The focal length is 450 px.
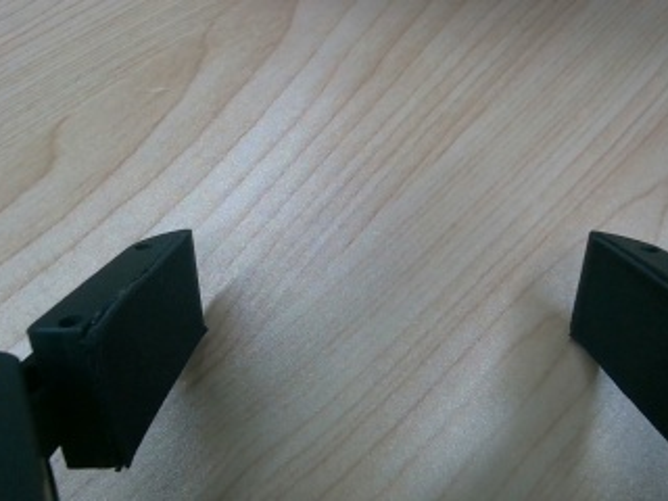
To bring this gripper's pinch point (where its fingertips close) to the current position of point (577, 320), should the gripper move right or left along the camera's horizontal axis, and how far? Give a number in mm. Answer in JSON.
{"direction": "right", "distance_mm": 39}

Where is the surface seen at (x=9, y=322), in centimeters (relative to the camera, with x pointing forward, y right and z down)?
(10.2, -7.2, 1.6)

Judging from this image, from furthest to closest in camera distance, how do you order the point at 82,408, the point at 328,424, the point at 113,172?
1. the point at 113,172
2. the point at 328,424
3. the point at 82,408

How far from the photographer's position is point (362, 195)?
0.114 meters

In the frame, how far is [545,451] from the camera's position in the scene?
0.286 ft

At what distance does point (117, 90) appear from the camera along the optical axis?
13.2 cm

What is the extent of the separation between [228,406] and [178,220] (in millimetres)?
47

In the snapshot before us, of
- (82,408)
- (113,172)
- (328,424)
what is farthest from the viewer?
(113,172)

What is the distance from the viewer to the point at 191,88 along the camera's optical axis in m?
0.131

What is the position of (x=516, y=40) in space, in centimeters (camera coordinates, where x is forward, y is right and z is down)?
(13.6, 5.6, -6.5)

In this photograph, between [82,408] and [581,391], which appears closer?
[82,408]

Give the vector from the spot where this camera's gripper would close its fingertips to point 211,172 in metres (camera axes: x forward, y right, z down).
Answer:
(0.006, -0.046, -0.027)

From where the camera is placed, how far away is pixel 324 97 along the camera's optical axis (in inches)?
5.05

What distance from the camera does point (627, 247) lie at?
0.258ft

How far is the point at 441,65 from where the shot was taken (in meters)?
0.133

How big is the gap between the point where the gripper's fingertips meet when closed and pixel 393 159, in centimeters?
3.1

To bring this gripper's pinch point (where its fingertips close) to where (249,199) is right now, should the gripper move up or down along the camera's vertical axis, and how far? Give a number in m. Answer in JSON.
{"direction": "up", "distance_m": 0.019}

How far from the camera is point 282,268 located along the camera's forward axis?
0.106 metres

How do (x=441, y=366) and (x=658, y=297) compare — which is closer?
(x=658, y=297)

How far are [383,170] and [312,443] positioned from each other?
0.067 m

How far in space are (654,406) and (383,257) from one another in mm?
58

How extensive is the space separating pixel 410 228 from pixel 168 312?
0.058 metres

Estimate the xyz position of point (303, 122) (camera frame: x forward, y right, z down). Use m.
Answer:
(0.125, -0.008, -0.035)

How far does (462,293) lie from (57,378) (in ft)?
0.256

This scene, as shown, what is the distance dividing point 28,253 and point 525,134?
130mm

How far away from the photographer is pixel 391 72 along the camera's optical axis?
0.132 meters

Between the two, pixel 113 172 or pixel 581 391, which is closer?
pixel 581 391
